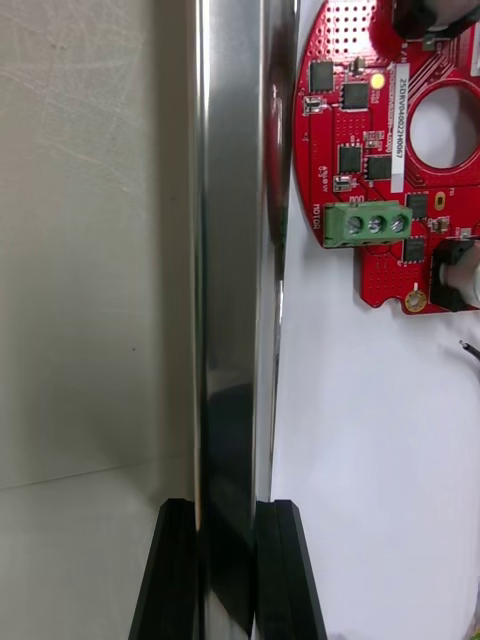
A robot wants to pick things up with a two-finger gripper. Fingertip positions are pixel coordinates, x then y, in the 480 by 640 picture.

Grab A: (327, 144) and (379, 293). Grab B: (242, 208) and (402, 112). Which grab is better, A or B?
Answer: A

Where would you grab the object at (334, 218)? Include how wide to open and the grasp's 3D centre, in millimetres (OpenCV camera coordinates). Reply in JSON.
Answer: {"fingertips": [[354, 152], [361, 285]], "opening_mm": 31, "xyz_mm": [31, -24, 95]}

